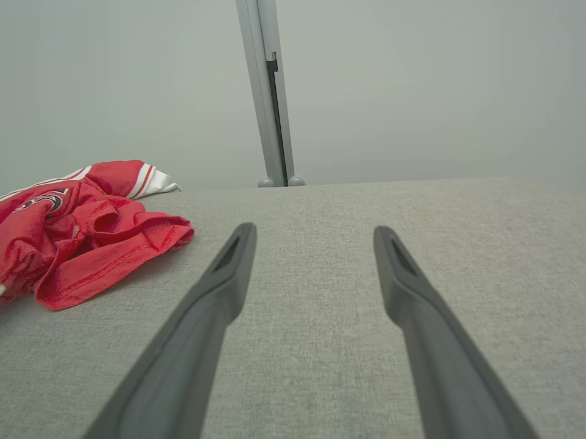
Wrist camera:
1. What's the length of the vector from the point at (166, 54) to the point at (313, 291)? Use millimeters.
562 millimeters.
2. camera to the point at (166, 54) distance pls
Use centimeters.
56.8 centimeters.
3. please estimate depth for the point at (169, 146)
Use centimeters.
67.2 centimeters.
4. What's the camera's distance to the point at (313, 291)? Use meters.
0.220 meters.
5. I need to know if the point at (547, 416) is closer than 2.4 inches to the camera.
No.
